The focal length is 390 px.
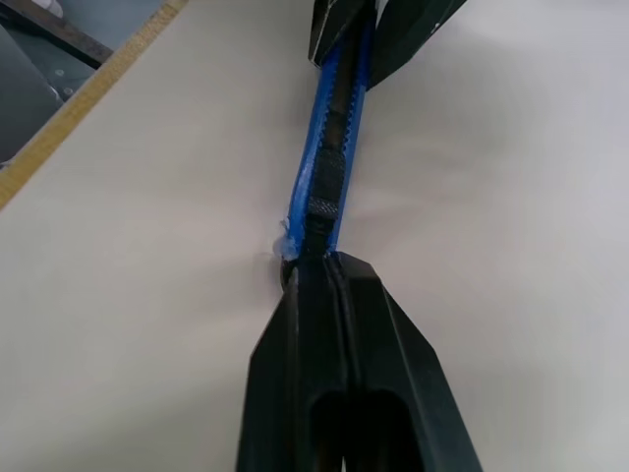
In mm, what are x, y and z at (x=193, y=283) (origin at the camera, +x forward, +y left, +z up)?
(95, 29, -12)

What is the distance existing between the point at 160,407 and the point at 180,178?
5.6 cm

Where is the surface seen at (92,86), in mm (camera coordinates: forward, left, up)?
(105, 59, 41)

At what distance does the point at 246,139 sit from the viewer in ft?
0.357

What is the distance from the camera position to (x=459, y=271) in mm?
114

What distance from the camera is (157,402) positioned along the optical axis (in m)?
0.086

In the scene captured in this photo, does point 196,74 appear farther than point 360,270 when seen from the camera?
Yes

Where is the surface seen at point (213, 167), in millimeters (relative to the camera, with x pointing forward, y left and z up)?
(105, 26, 19)

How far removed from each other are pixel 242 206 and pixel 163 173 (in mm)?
22

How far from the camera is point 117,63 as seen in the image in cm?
10.8

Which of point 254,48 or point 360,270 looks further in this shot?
point 254,48

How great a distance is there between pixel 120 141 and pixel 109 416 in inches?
2.67

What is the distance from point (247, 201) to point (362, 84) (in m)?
0.047

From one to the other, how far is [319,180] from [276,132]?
0.92 inches

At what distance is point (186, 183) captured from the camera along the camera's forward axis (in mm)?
102

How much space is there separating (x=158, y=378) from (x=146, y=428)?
0.035 ft

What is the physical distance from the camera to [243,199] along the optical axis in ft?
0.342

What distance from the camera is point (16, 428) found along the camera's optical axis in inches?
3.13

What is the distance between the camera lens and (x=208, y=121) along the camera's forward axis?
0.357 ft

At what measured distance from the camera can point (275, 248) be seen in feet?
0.341
